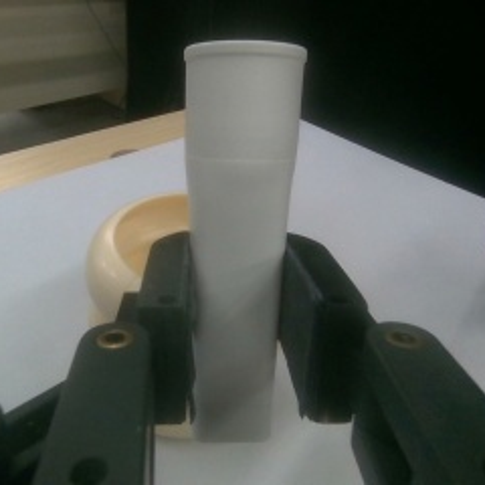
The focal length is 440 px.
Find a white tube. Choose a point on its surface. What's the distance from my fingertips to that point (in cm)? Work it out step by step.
Where the fingertips would meet: pixel (229, 271), depth ≈ 11.4 cm
White tube: pixel (243, 73), depth ≈ 7.5 cm
Forward = object depth - fingertip depth = 7.5 - 11.4 = -3.9 cm
Right of the fingertips ≈ -0.1 cm
Down from the fingertips ≈ -3.6 cm
Straight-line distance = sqrt(forward^2 + right^2 + down^2) = sqrt((-3.9)^2 + (-0.1)^2 + (-3.6)^2) = 5.3 cm
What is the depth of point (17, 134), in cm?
184.7
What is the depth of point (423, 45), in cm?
75.8
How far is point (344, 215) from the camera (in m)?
0.43
